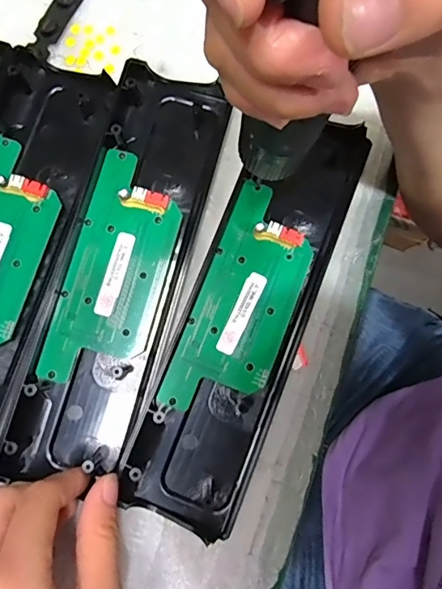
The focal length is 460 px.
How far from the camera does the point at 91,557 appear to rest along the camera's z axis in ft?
0.692

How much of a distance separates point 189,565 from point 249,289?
15.4 centimetres

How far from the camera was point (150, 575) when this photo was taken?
25.6cm

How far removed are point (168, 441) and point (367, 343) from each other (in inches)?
10.57

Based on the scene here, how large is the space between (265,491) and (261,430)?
0.114 ft

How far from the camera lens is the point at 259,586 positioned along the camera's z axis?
26.2 centimetres

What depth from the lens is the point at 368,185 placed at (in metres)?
0.294

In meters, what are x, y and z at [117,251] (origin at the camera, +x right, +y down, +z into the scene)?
(-0.060, -0.025, 0.269)

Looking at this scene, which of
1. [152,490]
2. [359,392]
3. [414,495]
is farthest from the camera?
[359,392]

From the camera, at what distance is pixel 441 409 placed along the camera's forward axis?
1.271 feet

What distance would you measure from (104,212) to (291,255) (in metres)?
0.113

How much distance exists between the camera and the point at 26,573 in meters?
0.181

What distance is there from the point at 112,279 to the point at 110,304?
0.048 feet

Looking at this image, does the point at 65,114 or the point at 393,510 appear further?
the point at 393,510

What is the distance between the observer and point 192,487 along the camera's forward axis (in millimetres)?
260

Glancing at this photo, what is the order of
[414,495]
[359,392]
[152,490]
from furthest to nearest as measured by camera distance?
[359,392]
[414,495]
[152,490]

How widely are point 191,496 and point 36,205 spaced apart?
18.7cm

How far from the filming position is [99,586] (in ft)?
0.670

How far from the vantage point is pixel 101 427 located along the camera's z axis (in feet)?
0.870

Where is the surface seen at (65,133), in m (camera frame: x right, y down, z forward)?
(-0.096, -0.100, 0.282)

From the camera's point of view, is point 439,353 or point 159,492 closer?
point 159,492

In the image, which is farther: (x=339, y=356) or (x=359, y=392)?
(x=359, y=392)

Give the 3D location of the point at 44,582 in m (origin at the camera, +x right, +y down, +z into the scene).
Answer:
(-0.068, 0.110, 0.183)
